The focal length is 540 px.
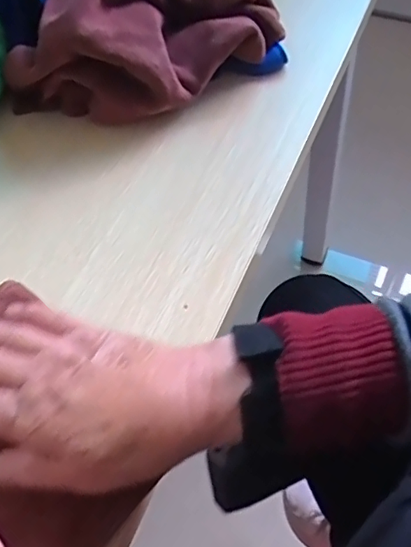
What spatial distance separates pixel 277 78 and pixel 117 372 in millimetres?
362

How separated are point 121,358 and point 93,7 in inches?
12.73

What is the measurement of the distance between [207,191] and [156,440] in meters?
0.231

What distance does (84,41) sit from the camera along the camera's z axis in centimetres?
43.9

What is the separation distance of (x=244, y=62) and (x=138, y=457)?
15.40 inches

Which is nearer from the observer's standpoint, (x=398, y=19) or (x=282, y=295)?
(x=282, y=295)

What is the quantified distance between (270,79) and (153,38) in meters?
0.125

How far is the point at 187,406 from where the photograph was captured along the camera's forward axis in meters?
0.266

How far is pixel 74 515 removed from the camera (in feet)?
0.970

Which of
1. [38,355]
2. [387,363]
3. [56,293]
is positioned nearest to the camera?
[387,363]

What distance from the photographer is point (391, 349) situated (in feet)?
0.852

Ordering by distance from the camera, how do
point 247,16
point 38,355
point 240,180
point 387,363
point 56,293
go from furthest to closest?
point 247,16 → point 240,180 → point 56,293 → point 38,355 → point 387,363

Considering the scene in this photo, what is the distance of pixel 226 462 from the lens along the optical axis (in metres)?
0.298

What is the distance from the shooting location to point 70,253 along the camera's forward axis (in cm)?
42.2

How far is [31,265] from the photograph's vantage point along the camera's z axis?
42.5 cm

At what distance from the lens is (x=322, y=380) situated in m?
0.258

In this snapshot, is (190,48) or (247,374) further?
(190,48)

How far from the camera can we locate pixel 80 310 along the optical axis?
15.69 inches

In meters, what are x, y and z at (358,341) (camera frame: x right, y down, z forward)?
(0.074, 0.033, 0.264)

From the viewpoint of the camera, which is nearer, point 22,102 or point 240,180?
point 240,180

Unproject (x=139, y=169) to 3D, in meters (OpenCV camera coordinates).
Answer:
(-0.056, -0.089, 0.461)

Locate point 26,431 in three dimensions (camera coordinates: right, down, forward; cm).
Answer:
(-8.7, 7.7, 27.9)

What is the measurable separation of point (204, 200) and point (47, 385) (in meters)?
0.207
